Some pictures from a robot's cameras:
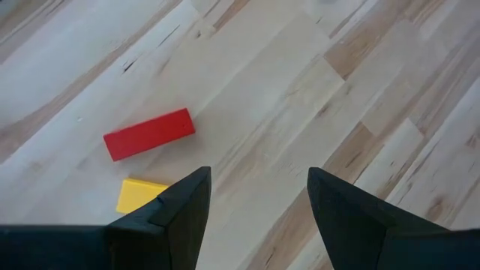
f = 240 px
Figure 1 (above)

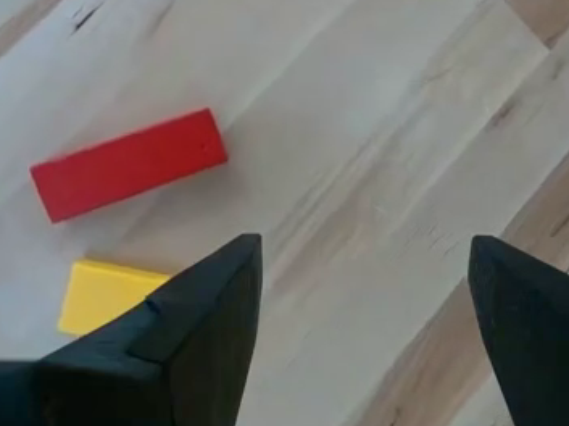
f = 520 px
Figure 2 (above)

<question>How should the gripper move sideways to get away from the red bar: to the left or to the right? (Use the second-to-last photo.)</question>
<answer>Right</answer>
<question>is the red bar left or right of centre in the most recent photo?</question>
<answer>Left</answer>
